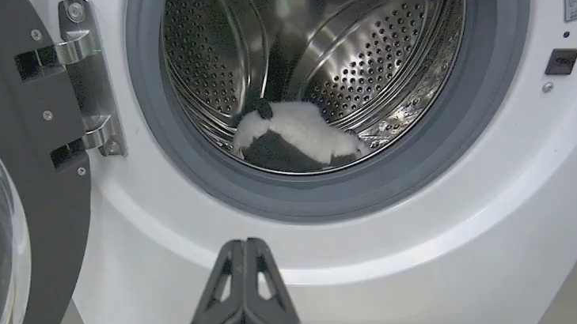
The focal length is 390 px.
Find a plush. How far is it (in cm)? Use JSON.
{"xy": [299, 136], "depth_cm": 52.0}
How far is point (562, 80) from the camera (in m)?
0.330
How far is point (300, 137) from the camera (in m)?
0.520
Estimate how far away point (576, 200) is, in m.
0.378
